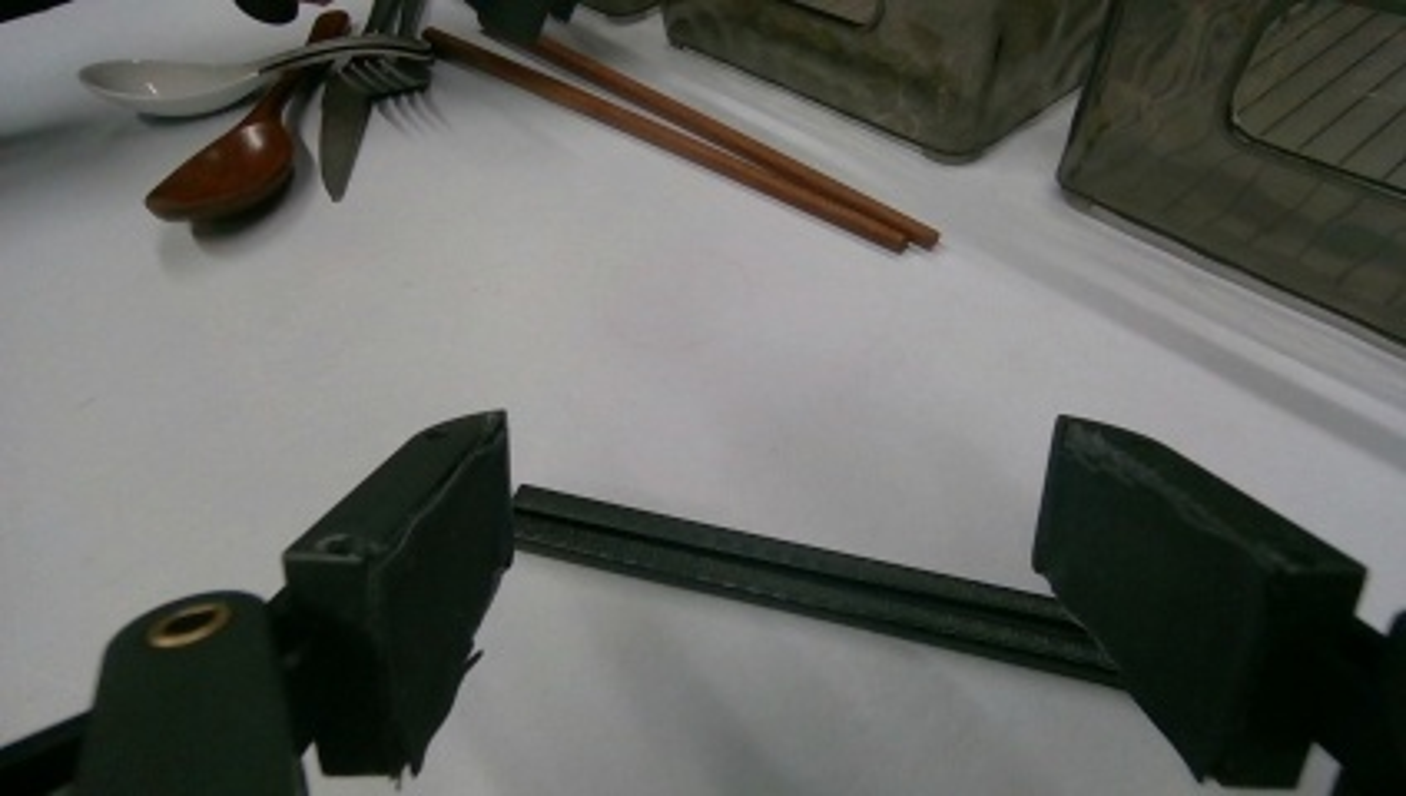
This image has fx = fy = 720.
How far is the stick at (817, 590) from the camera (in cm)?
13.7
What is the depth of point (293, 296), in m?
0.216
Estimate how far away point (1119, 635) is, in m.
0.081
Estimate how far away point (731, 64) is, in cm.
27.1
